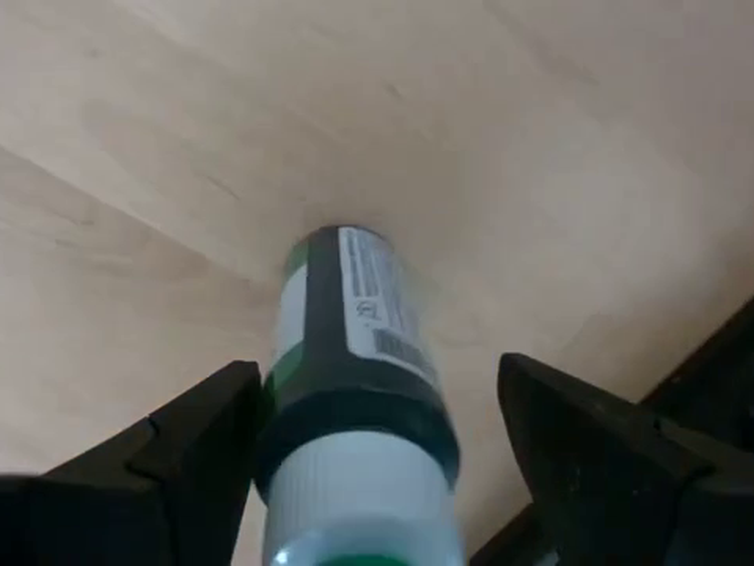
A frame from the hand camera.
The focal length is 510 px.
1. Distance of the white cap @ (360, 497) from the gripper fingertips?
4.5cm in a straight line.
